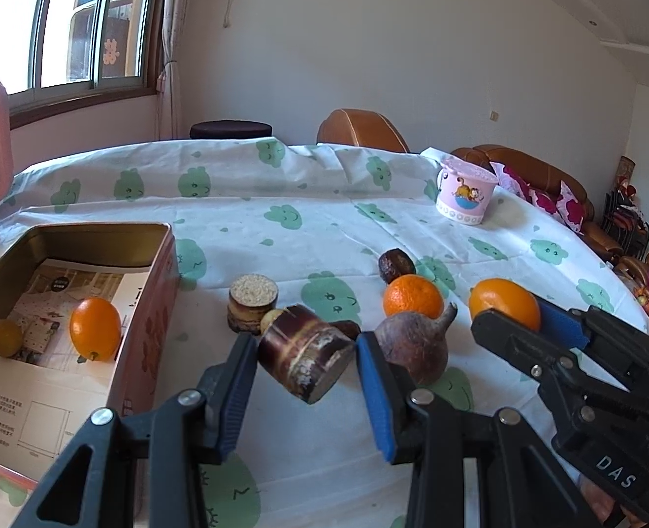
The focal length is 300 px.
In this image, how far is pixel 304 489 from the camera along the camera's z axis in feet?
0.369

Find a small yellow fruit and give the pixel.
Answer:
(5, 336)

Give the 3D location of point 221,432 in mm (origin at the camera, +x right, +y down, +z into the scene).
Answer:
(-27, 45, 68)

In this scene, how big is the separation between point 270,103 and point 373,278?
2.397 m

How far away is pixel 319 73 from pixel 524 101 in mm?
2067

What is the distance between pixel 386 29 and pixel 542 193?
1998 millimetres

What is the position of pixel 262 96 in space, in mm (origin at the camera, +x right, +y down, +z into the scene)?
(-489, -1372, 2163)

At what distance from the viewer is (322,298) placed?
0.238 metres

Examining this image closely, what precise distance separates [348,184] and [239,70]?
88.90 inches

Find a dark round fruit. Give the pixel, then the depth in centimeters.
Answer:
(396, 264), 25.8 centimeters

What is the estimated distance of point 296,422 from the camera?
0.144 m

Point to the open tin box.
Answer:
(157, 282)

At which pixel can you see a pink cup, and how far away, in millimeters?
[465, 195], 424 millimeters

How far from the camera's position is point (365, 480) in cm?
12.0

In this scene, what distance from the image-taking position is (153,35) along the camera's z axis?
1452 mm

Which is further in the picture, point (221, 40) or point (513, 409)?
point (221, 40)

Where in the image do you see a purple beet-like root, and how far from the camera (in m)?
(413, 340), 0.156 m

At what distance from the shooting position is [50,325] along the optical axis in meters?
0.149

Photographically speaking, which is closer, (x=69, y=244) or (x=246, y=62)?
(x=69, y=244)

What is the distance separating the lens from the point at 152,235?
208 millimetres

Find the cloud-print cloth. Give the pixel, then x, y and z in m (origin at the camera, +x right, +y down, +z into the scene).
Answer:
(305, 222), at (-0.022, -0.049, 0.351)

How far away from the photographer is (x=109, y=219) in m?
0.280
